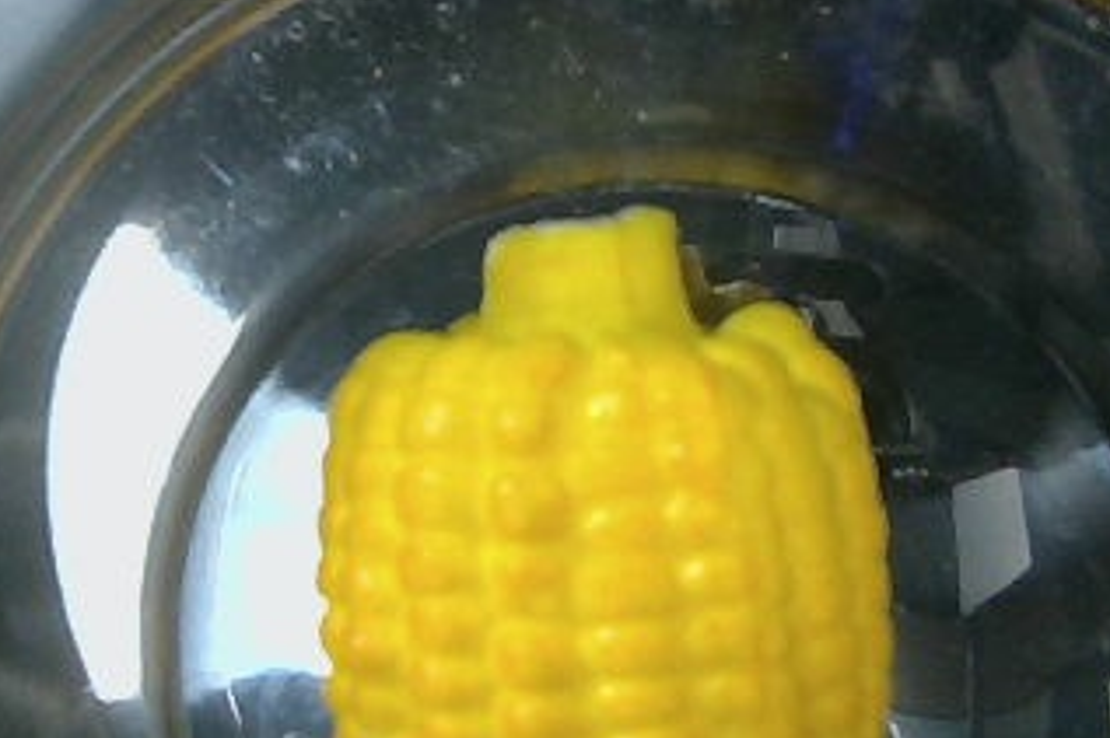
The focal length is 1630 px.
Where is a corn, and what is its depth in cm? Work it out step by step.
Pixel: (607, 631)
Endpoints: (330, 690), (887, 690)
Size in the image = 887 - 330 = 557 px
True size: about 4.8 cm
Depth = focal length * true size / size in the image = 1630 * 4.8 / 557 = 14.0 cm
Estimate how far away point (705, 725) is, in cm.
12.9
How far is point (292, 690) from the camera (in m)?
0.22
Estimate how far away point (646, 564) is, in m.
0.13
